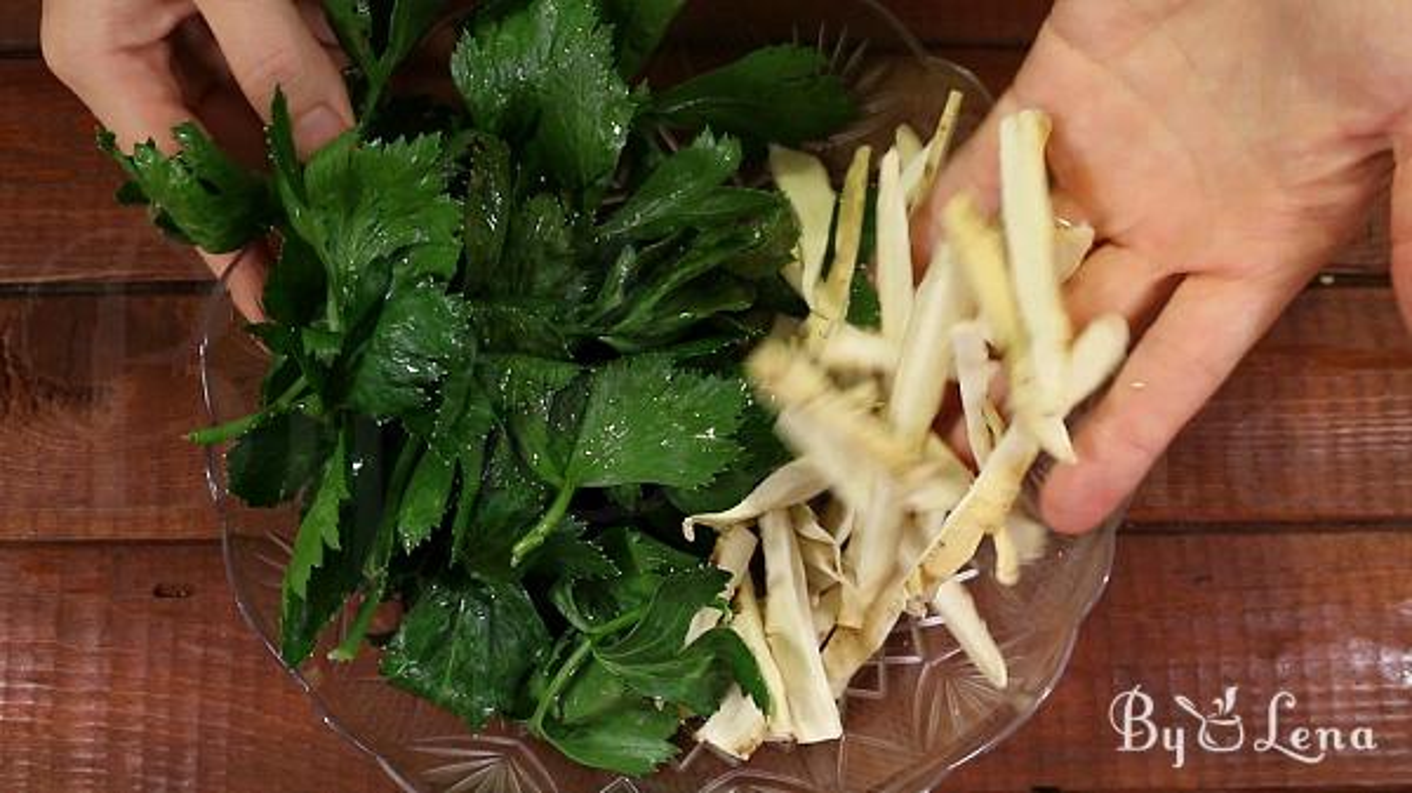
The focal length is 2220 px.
What distance is the sliced root vegetable @ x=1034, y=278 from the camera at?
A: 81 centimeters
B: 52 centimeters
Answer: B: 52 centimeters
What's the distance to the herb stem @ x=561, y=683 from the camera position?
A: 52 centimeters
B: 219 centimeters
C: 107 centimeters
D: 26 centimeters
Answer: A: 52 centimeters
How far does the camera sit from the green celery leaf @ x=763, y=97?
A: 54 centimeters
B: 28 centimeters
Answer: A: 54 centimeters
